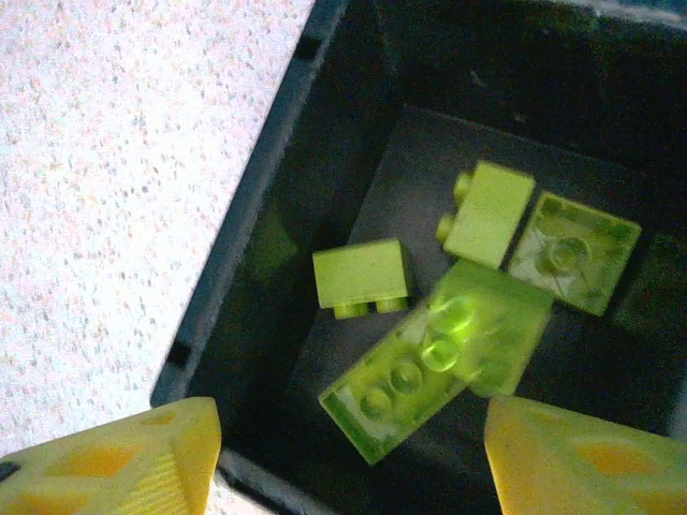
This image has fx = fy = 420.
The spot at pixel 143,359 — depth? 8.2 in
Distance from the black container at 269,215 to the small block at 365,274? 1.7 in
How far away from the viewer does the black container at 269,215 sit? 4.6 in
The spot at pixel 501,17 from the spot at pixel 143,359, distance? 8.1 in
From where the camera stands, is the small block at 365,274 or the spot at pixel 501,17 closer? the spot at pixel 501,17
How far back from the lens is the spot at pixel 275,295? 5.5 in
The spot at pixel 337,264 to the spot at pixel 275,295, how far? 1.0 in
